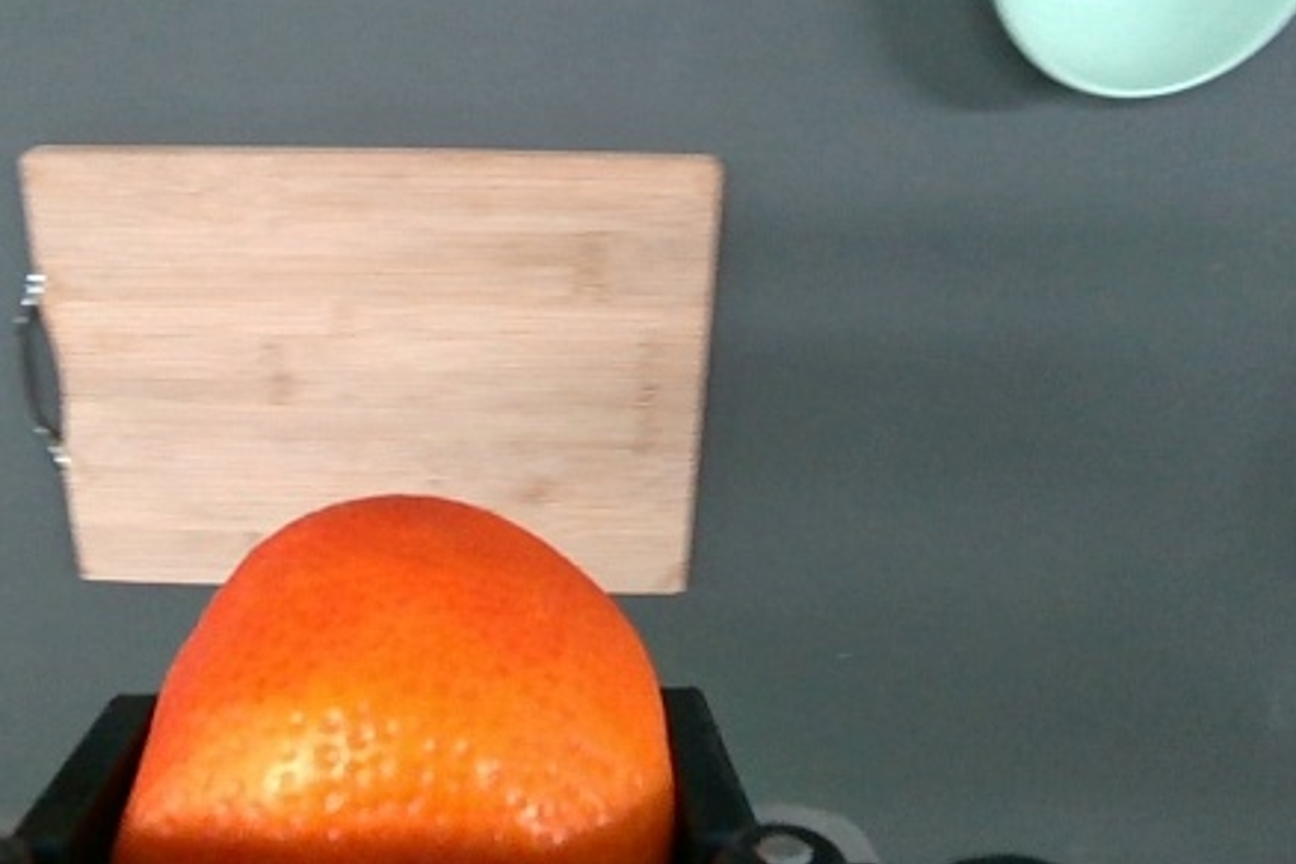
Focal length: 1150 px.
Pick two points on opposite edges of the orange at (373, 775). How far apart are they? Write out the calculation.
Real span ≈ 5.7 cm
Edges: (137, 775), (673, 775)
Apparent span = 673 - 137 = 536 px
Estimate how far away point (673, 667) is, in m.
0.66
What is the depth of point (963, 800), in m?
0.69
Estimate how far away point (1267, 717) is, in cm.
66.2
